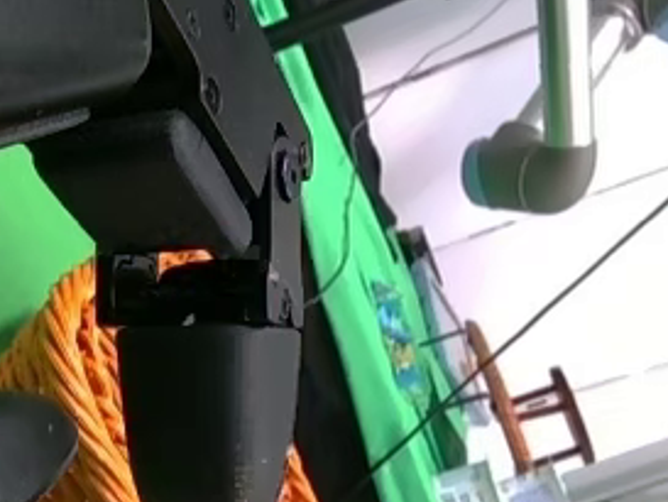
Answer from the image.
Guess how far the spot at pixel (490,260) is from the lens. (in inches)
Approximately 83.6 inches.

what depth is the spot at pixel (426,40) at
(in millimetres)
Approximately 1970 millimetres.

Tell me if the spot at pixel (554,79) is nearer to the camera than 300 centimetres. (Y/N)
Y.

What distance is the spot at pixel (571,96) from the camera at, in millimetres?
Approximately 1496 millimetres.

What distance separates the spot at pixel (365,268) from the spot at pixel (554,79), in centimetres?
Approximately 59.1 centimetres.

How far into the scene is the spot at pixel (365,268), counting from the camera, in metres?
Approximately 1.046 metres.

